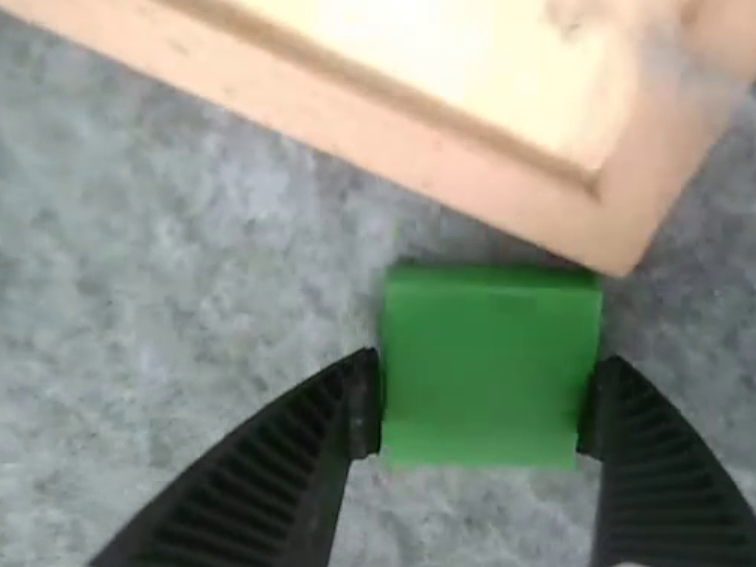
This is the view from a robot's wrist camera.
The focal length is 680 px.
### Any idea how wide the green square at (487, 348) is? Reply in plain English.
The real width of the green square at (487, 348) is roughly 3.5 cm.

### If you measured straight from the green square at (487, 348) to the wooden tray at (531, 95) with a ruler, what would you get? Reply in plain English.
The green square at (487, 348) and the wooden tray at (531, 95) sit about 4.2 cm from each other.

